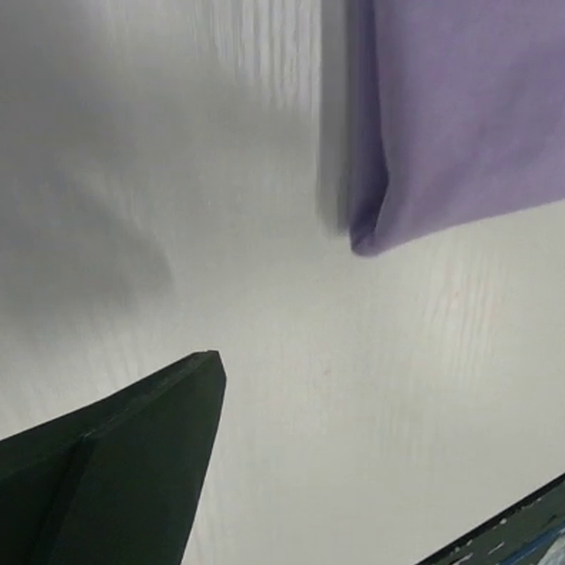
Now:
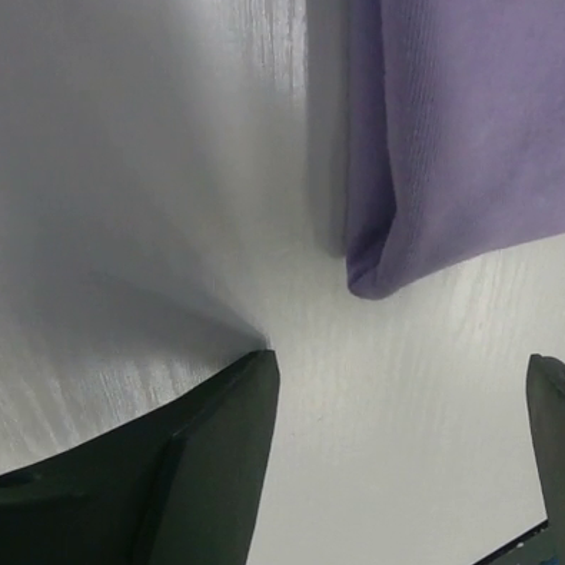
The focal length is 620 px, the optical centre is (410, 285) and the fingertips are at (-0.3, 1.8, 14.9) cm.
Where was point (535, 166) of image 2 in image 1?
[491, 152]
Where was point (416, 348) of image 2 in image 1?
[390, 329]
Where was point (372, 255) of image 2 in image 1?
[370, 221]
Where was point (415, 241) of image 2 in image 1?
[402, 208]
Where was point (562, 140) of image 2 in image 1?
[511, 133]
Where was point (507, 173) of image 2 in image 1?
[470, 157]
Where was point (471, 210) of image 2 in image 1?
[444, 185]
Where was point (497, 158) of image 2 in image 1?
[461, 144]
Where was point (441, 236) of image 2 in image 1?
[422, 206]
